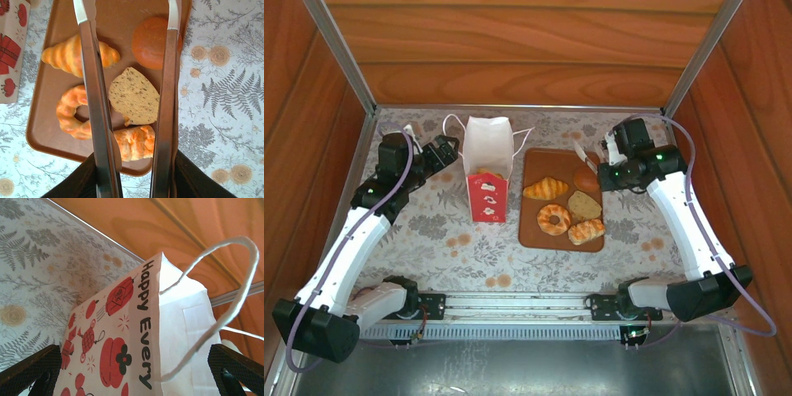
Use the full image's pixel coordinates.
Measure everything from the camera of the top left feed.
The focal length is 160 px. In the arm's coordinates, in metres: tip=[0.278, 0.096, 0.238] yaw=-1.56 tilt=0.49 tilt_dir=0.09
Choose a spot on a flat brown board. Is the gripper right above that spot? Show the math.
Flat brown board: at (45, 103)
Going straight down, the gripper lands at: (139, 120)
Gap right in the picture: about -0.197 m
Gap up in the picture: about 0.035 m
Picture right, in the arm's axes = (cos(yaw), sin(yaw)) = (cos(-1.56), sin(-1.56)) = (0.011, -1.000)
Picture up, in the arm's axes = (-sin(yaw), cos(yaw)) = (1.000, 0.011)
Move = gap right * picture right + gap up * picture up = -0.197 * (0.011, -1.000) + 0.035 * (1.000, 0.011) = (0.033, 0.197) m
New position = tip + move = (0.278, 0.096) + (0.033, 0.197) = (0.311, 0.293) m
Length of the move = sqrt(0.033^2 + 0.197^2) = 0.200 m
Lined up (within 0.02 m)? 0.200 >= 0.02, so no
